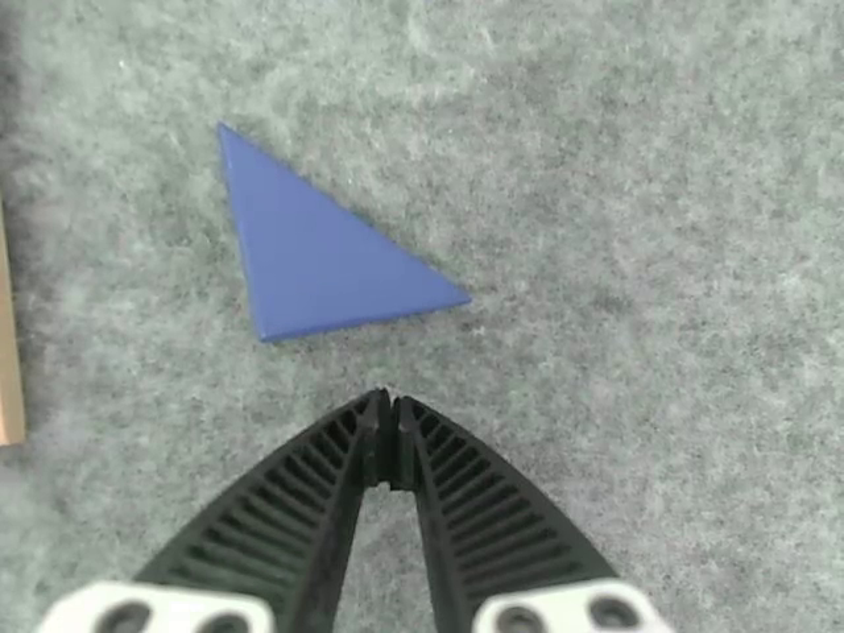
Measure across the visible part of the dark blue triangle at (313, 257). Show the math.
Physical size ≈ 3.2 cm
Endpoints: (260, 335), (346, 210)
Size in pixels = sqrt((346 - 260)^2 + (335 - 210)^2) = 152 px
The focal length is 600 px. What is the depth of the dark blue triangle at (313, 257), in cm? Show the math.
Depth = focal length * physical size / size in pixels = 600 * 3.2 / 152 = 12.6 cm
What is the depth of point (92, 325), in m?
0.128
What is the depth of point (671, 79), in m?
0.156
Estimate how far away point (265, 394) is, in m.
0.133
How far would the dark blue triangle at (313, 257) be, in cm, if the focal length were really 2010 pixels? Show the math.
Depth = focal length * physical size / size in pixels = 2010 * 3.2 / 152 = 42.3 cm
